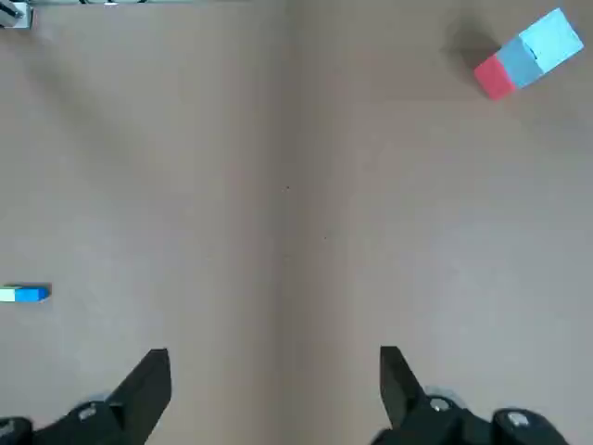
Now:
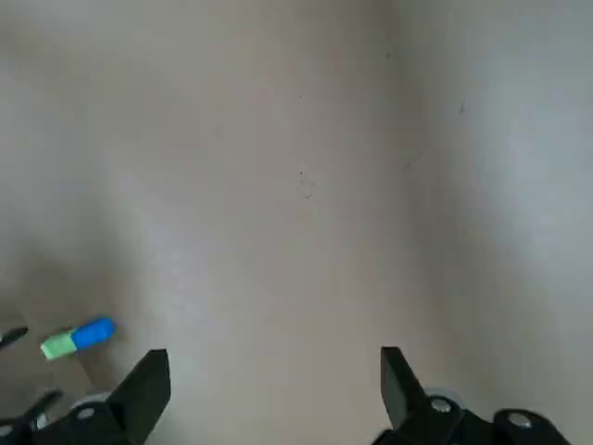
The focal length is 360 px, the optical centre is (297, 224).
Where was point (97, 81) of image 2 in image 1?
[110, 136]
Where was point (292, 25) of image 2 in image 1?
[235, 151]
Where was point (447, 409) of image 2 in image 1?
on the gripper
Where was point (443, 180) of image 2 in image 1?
[294, 280]
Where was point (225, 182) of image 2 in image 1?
[159, 225]
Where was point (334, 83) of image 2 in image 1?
[247, 194]
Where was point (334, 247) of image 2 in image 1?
[210, 295]
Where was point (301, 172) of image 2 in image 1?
[207, 238]
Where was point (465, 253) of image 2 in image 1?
[294, 335]
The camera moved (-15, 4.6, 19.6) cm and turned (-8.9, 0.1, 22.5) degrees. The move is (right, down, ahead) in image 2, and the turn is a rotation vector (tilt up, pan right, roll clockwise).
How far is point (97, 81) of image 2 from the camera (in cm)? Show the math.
Match in image 1: (110, 136)
Lens distortion: small
With the camera's turn undone = (110, 136) rotated by (8.9, -0.1, -22.5) degrees = (72, 159)
Disparity in y = 159 - 81 = 78 px
Pixels from centre = 159 - 224 = -65 px
Depth = (focal length * move down - pixels from centre * move ahead) / disparity = (360 * 4.6 - (-65) * 19.6) / 78 = (1656 - (-1274)) / 78 = 2930 / 78 = 37.6 cm
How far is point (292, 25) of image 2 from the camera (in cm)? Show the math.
Match in image 1: (235, 151)
Lens distortion: small
With the camera's turn undone = (235, 151) rotated by (8.9, -0.1, -22.5) degrees = (197, 123)
Disparity in y = 123 - 25 = 98 px
Pixels from centre = 123 - 224 = -101 px
Depth = (focal length * move down - pixels from centre * move ahead) / disparity = (360 * 4.6 - (-101) * 19.6) / 98 = (1656 - (-1979.6)) / 98 = 3635.6 / 98 = 37.1 cm
